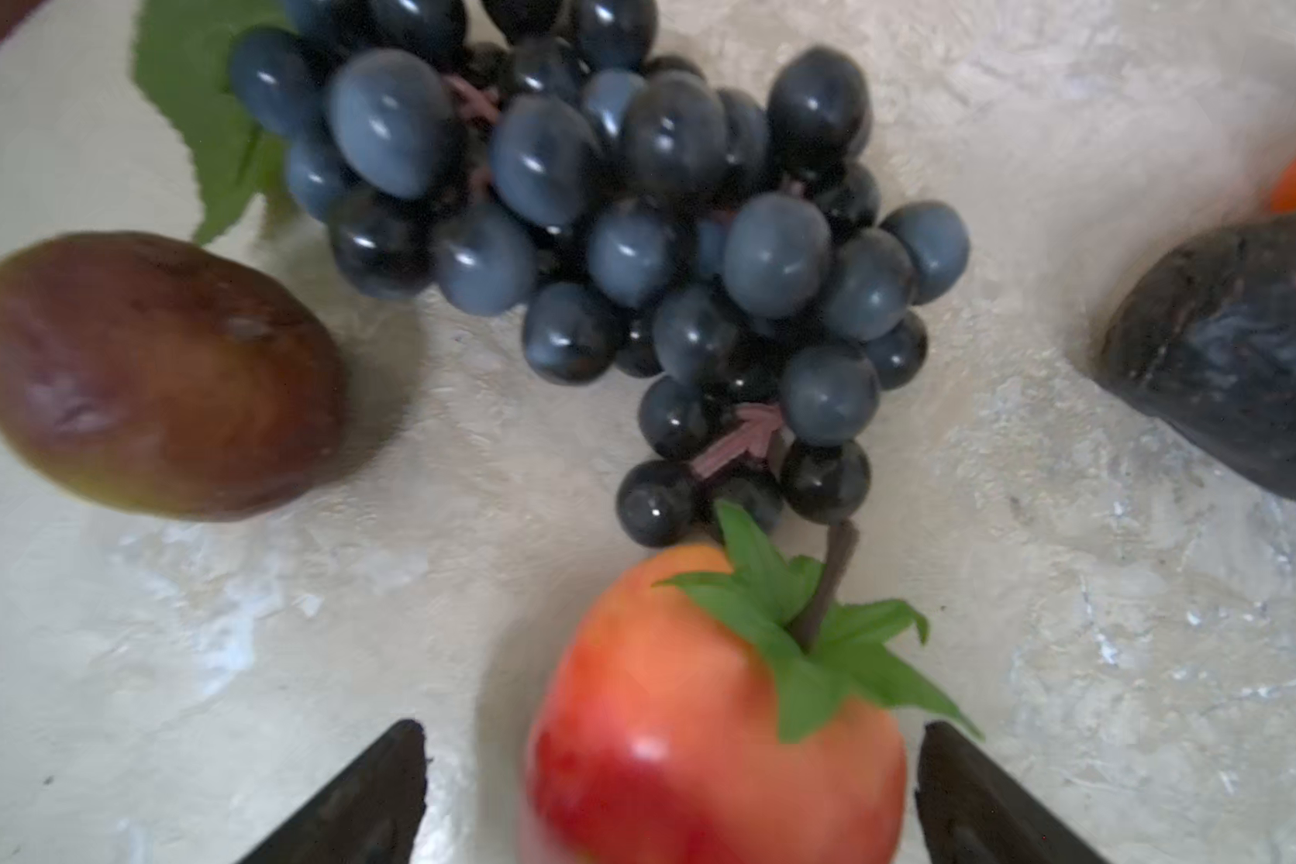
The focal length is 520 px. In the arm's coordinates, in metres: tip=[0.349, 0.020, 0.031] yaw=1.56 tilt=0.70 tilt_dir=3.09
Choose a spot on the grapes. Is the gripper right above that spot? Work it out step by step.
Grapes: at (615, 241)
Spot straight below the gripper: (663, 731)
Error right in the image ≈ -0.009 m
Error up in the image ≈ 0.082 m
Image right, in the arm's axes = (cos(yaw), sin(yaw)) = (cos(1.56), sin(1.56)) = (0.011, 1.000)
Image up, in the arm's axes = (-sin(yaw), cos(yaw)) = (-1.000, 0.011)
Move = error right × image right + error up × image up = -0.009 × (0.011, 1.000) + 0.082 × (-1.000, 0.011) = (-0.082, -0.008) m
Target = tip + move = (0.349, 0.020) + (-0.082, -0.008) = (0.267, 0.012) m
Distance to move = √((-0.082)² + (-0.008)²) = 0.082 m
Lined up (within 0.02 m)? 0.082 ≥ 0.02, so no
